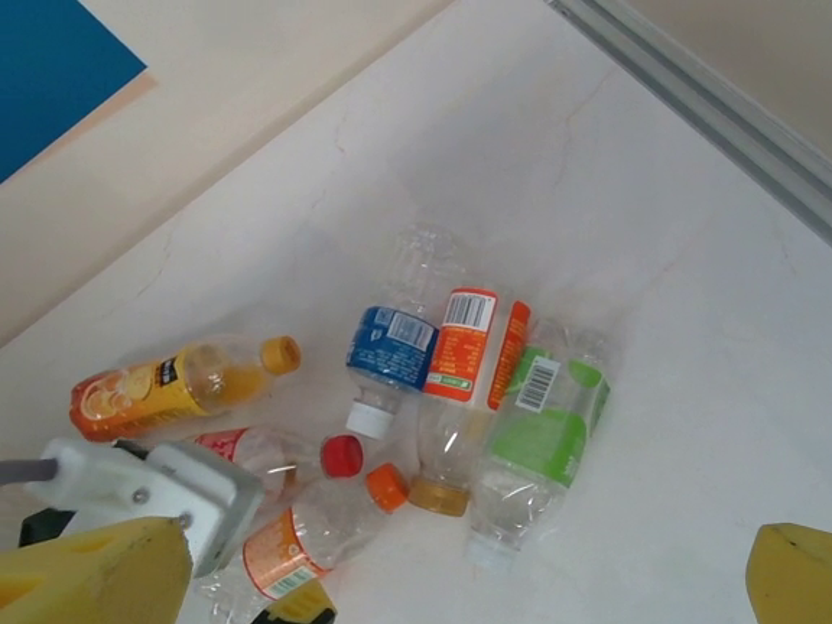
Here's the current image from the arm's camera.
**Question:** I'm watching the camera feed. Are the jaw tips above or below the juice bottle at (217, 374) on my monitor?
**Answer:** Below

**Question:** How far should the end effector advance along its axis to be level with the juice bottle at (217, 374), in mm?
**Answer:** 330 millimetres

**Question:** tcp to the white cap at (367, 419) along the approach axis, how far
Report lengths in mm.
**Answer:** 262 millimetres

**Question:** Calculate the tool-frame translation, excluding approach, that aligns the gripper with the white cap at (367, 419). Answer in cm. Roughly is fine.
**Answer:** 7 centimetres left, then 15 centimetres down

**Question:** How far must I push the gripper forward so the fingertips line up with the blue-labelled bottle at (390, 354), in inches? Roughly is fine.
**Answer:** 11 inches

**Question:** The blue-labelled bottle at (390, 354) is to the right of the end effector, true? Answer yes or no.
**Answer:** No

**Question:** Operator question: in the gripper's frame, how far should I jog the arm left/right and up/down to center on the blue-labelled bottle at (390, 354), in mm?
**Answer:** 51 millimetres left, then 108 millimetres down

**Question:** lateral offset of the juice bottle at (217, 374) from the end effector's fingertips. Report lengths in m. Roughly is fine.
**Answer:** 0.20 metres left

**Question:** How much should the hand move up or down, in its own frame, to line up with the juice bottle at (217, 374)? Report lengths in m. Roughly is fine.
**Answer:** 0.15 metres down

